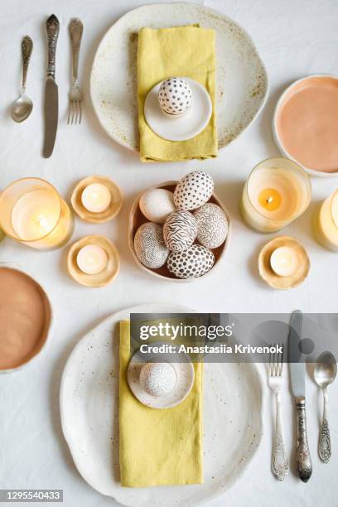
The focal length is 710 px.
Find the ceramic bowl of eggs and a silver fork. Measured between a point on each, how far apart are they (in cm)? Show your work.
Ceramic bowl of eggs: pixel (179, 229), depth ≈ 87.5 cm
Silver fork: pixel (278, 435), depth ≈ 92.7 cm
Difference across the image ≈ 29.6 cm
Depth difference = 92.7 - 87.5 = 5.2 cm
Total distance = sqrt(difference across the image^2 + depth difference^2) = sqrt(29.6^2 + 5.2^2) = 30.1 cm
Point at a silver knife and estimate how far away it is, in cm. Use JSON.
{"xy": [298, 394], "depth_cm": 93.3}
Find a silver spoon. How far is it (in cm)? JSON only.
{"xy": [323, 383], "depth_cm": 93.6}
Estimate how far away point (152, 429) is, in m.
0.913
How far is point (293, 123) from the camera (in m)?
0.988
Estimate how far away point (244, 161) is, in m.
0.985
